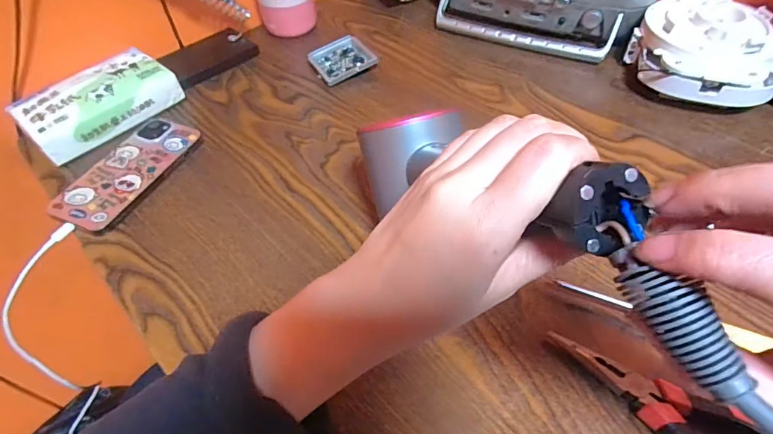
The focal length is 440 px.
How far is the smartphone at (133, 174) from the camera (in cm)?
43.0
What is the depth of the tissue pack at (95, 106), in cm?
47.0
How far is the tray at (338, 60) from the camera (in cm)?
54.6
